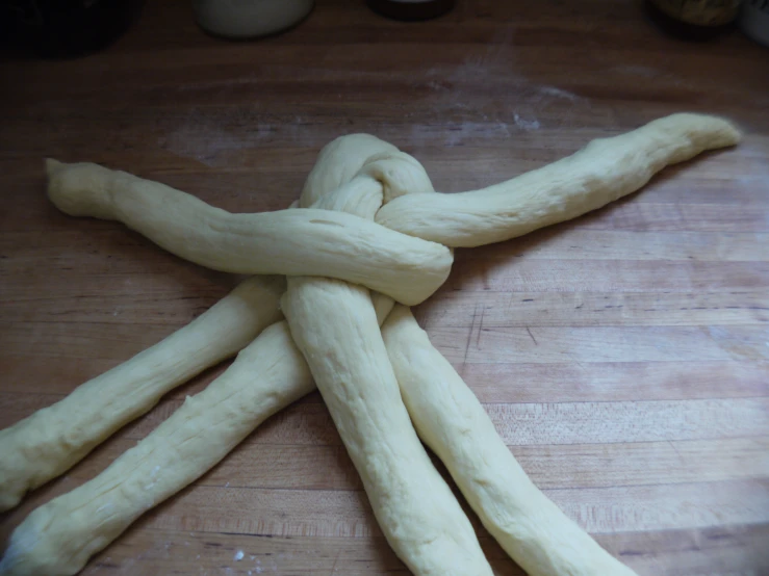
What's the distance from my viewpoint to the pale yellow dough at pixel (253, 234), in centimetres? 49.2
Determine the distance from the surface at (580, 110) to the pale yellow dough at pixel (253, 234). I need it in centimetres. 31.1
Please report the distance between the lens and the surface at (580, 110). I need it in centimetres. 65.6
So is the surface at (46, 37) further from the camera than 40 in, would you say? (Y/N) N
